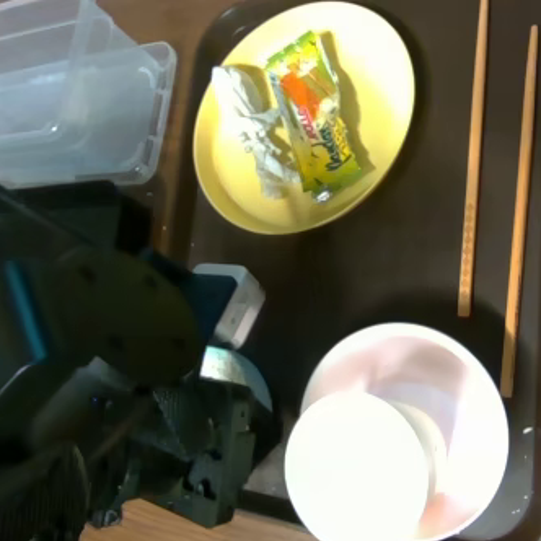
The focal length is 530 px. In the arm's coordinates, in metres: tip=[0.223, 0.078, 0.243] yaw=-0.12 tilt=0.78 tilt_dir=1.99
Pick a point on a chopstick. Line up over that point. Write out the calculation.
Chopstick: at (532, 48)
Spot straight below the gripper: (488, 434)
Offset right in the image: about 0.039 m
Offset up in the image: about 0.238 m
Image right, in the arm's axes = (cos(yaw), sin(yaw)) = (cos(-0.12), sin(-0.12)) = (0.993, -0.120)
Image up, in the arm's axes = (-sin(yaw), cos(yaw)) = (0.120, 0.993)
Move = offset right * image right + offset up * image up = 0.039 * (0.993, -0.120) + 0.238 * (0.120, 0.993) = (0.067, 0.232) m
Goal = tip + move = (0.223, 0.078) + (0.067, 0.232) = (0.290, 0.310) m
Length of the move = sqrt(0.067^2 + 0.232^2) = 0.241 m
Lined up already (within 0.02 m)? 0.241 >= 0.02, so no
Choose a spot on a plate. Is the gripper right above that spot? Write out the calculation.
Plate: at (365, 48)
Spot straight below the gripper: (488, 434)
Offset right in the image: about -0.071 m
Offset up in the image: about 0.270 m
Image right, in the arm's axes = (cos(yaw), sin(yaw)) = (cos(-0.12), sin(-0.12)) = (0.993, -0.120)
Image up, in the arm's axes = (-sin(yaw), cos(yaw)) = (0.120, 0.993)
Move = offset right * image right + offset up * image up = -0.071 * (0.993, -0.120) + 0.270 * (0.120, 0.993) = (-0.038, 0.277) m
Goal = tip + move = (0.223, 0.078) + (-0.038, 0.277) = (0.185, 0.355) m
Length of the move = sqrt((-0.038)^2 + 0.277^2) = 0.280 m
Lined up (within 0.02 m)? 0.280 >= 0.02, so no
